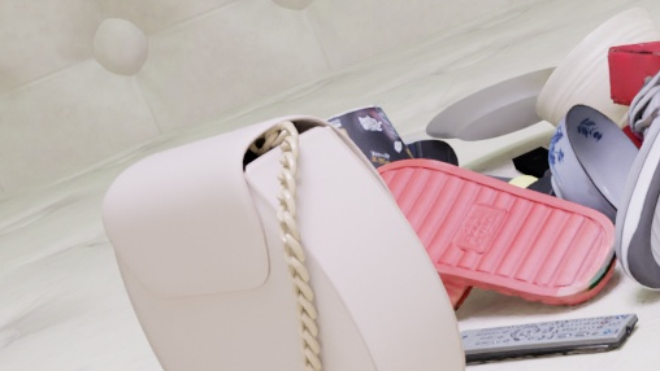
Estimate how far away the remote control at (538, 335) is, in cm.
75.3
